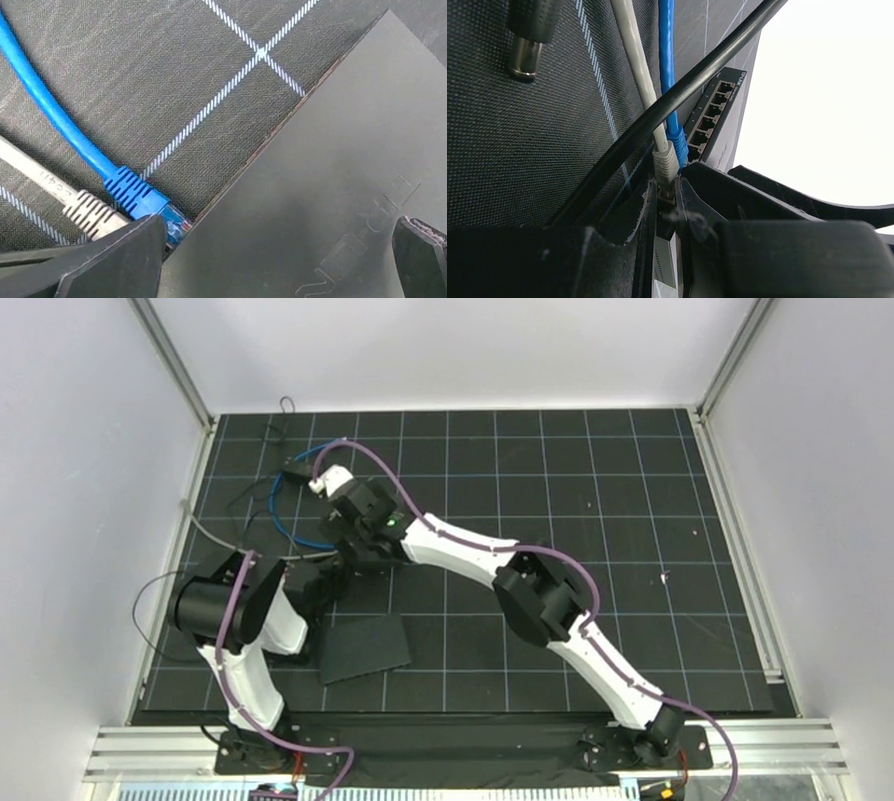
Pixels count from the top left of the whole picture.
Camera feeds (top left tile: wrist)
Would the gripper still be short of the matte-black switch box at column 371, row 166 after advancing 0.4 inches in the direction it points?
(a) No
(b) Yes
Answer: (b) Yes
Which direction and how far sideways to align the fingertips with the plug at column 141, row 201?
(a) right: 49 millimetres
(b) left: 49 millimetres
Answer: (b) left: 49 millimetres
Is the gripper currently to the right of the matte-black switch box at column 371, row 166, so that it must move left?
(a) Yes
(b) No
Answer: (b) No
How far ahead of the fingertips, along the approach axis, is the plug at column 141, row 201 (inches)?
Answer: 0.3 inches
